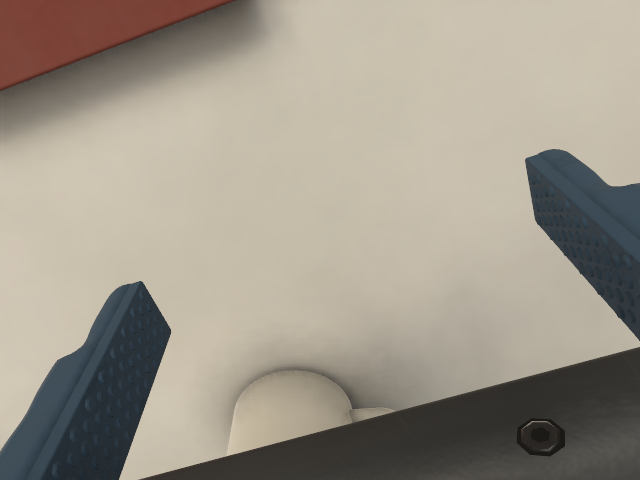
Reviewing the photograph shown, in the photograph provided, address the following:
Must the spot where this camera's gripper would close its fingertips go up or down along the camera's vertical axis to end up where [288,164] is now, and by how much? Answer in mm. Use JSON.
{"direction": "up", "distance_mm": 46}

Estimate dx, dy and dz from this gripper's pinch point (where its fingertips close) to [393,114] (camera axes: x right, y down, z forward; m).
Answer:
(0.036, -0.071, 0.139)

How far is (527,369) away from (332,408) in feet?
0.473

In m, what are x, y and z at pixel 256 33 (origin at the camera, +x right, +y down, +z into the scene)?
(-0.032, -0.104, 0.270)

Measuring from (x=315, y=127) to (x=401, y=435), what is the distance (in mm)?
247

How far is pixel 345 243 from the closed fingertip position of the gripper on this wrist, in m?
0.176

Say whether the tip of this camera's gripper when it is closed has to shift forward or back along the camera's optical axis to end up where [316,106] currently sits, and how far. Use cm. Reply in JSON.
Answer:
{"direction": "forward", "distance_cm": 13.6}

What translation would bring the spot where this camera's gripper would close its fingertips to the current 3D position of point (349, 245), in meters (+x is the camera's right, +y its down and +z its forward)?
(0.014, 0.000, 0.176)

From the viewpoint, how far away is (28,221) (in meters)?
0.314

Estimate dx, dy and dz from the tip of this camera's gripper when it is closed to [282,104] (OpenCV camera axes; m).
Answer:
(-0.024, -0.076, 0.134)

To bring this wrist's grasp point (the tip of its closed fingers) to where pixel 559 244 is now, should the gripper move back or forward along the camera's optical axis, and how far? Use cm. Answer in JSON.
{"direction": "back", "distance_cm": 1.9}

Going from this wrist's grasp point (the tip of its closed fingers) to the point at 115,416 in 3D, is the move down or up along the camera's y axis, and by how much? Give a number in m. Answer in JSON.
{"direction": "down", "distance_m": 0.038}

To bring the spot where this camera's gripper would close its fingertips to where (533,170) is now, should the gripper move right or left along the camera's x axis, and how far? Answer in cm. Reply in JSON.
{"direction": "right", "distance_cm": 5.0}

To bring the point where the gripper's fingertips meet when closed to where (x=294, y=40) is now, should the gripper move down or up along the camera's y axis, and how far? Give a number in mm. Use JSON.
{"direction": "up", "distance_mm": 104}

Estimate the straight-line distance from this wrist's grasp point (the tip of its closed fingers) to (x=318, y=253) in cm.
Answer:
17.8

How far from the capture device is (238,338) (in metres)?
0.360

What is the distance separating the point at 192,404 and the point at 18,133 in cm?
21.3

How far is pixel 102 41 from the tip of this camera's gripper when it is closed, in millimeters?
159

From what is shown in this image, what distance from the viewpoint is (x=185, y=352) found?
0.364 meters

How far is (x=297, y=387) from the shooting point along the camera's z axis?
13.98 inches
